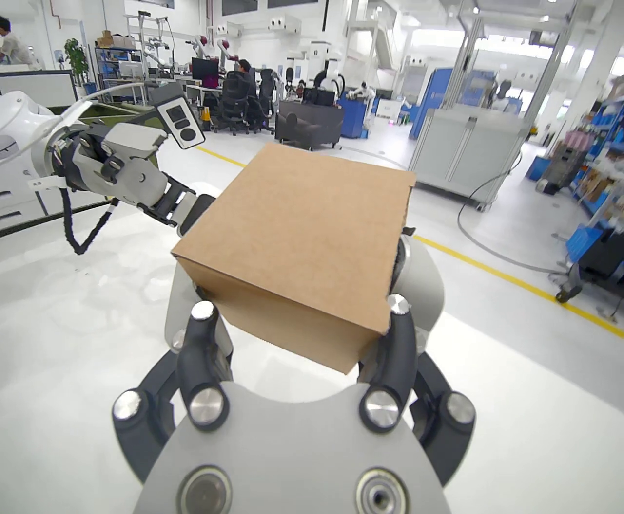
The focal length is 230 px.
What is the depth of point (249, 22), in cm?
595.3
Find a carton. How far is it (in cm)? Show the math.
Position in the image: (298, 234)
Edges: (188, 232), (391, 275)
Apparent span = √((391 − 188)² + (275 − 232)²) = 208 px
Physical span ≈ 7.5 cm
Distance = focal length × physical span / apparent span = 230 × 7.5 / 208 = 8.3 cm
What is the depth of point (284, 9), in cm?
559.6
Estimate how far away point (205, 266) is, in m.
0.080
